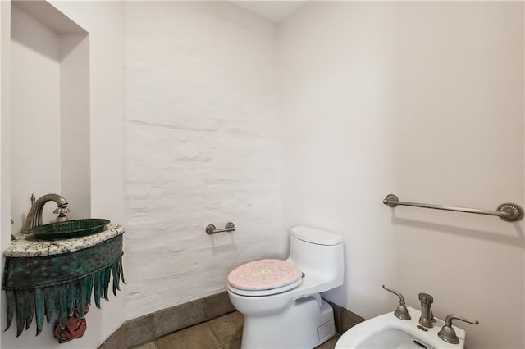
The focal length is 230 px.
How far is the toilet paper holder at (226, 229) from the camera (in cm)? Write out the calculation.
Opposite edges: (205, 230), (235, 226)
Real size ≈ 21.4 cm
Size in the image = √((235 - 205)² + (230 - 226)²) = 30 px
Depth = focal length · real size / size in the image = 230 · 21.4 / 30 = 164.1 cm
